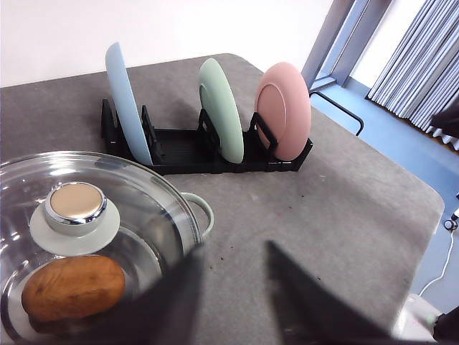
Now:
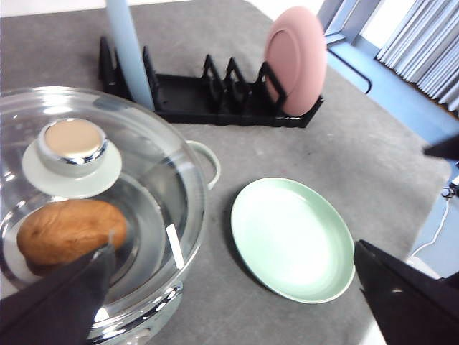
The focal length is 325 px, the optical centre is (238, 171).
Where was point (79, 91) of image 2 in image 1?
[82, 154]
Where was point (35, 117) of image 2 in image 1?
[41, 179]
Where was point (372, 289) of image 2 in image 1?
on the gripper
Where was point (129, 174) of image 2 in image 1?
[128, 227]
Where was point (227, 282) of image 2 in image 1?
[226, 330]
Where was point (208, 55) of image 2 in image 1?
[202, 109]
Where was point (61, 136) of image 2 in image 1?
[65, 199]
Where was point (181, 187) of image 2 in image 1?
[177, 237]
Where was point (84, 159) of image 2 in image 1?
[86, 219]
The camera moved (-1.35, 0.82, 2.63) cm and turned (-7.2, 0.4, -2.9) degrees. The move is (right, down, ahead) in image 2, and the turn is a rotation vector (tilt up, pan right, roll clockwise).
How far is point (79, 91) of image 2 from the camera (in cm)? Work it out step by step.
Match in image 1: (82, 154)
Lens distortion: small
Without the rotation = (82, 154) rotated by (7.2, -0.4, 2.9) degrees = (79, 104)
Parallax in y = 104 − 91 = 13 px
Pixels from centre = 104 − 171 = -67 px
Depth = (focal length × move down − pixels from centre × move ahead) ÷ parallax = (325 × 0.82 − (-67) × 2.63) ÷ 13 = (266.5 − (-176.21)) ÷ 13 = 442.71 ÷ 13 = 34.1 cm
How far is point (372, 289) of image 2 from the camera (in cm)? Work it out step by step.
Match in image 1: it moves with the camera, so can't triangulate
Depth by eye ≈ 10.0 cm
